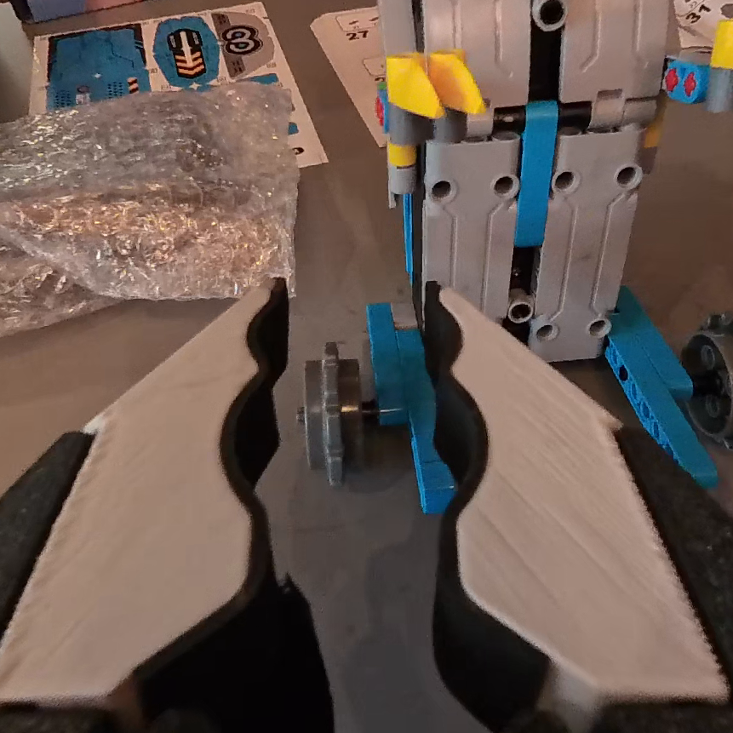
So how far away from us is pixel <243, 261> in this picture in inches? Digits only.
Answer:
9.0
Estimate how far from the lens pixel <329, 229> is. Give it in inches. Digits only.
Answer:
10.8
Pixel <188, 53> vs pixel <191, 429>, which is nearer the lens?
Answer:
pixel <191, 429>
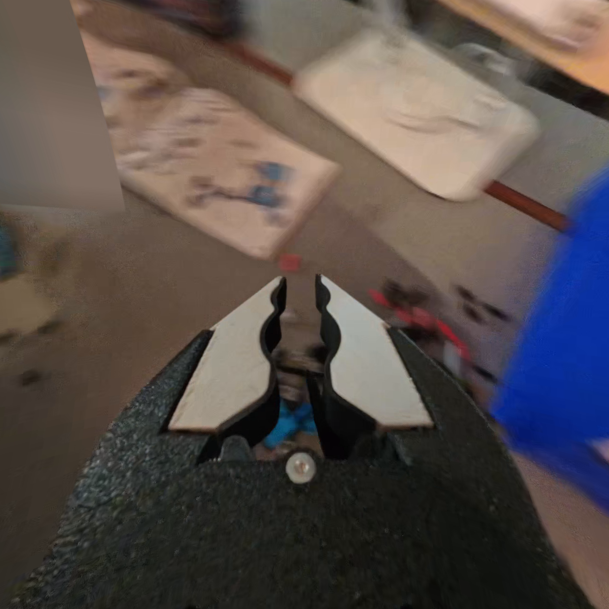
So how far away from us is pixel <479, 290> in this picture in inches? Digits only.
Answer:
8.9
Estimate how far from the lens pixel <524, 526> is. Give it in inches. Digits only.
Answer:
1.8
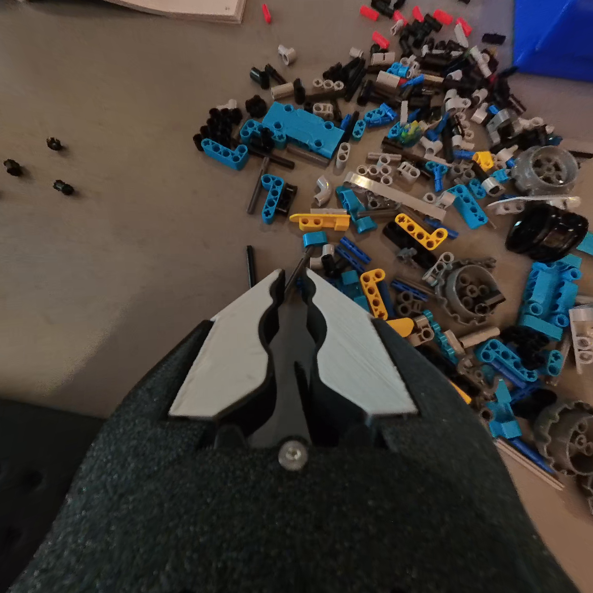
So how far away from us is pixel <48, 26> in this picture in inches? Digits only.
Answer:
8.0
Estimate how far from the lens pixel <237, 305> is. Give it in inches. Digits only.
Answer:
4.0
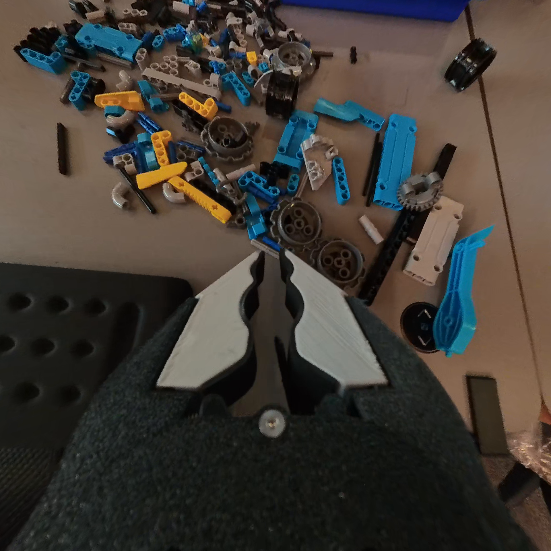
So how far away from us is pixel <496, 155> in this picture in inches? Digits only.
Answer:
8.1
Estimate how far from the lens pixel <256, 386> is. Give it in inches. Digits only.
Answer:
5.9
